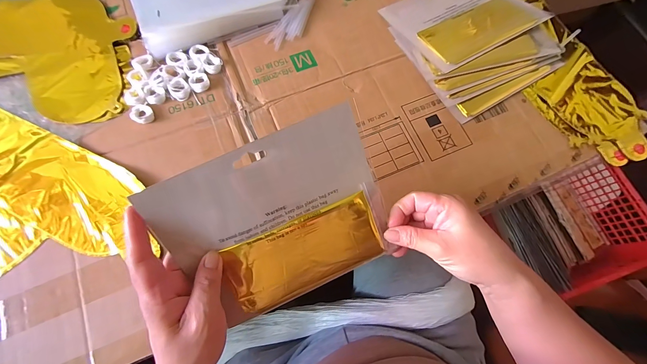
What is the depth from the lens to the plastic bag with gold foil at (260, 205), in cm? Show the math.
Edge pixels: (156, 239), (364, 147)
Real size across the view ~ 21.2 cm
Size in pixels = sqrt((364 - 156)**2 + (239 - 147)**2) = 227 px
Focal length ~ 280 px
Depth = focal length * real size / size in pixels = 280 * 21.2 / 227 = 26.1 cm
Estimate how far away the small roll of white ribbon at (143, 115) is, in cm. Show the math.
Edge pixels: (128, 114), (154, 114)
Real size across the view ~ 3.4 cm
Size in pixels = 154 - 128 = 26 px
Depth = focal length * real size / size in pixels = 280 * 3.4 / 26 = 36.6 cm
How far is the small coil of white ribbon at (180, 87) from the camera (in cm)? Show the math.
Edge pixels: (172, 79), (186, 100)
Real size across the view ~ 3.5 cm
Size in pixels = sqrt((186 - 172)**2 + (100 - 79)**2) = 25 px
Depth = focal length * real size / size in pixels = 280 * 3.5 / 25 = 39.2 cm
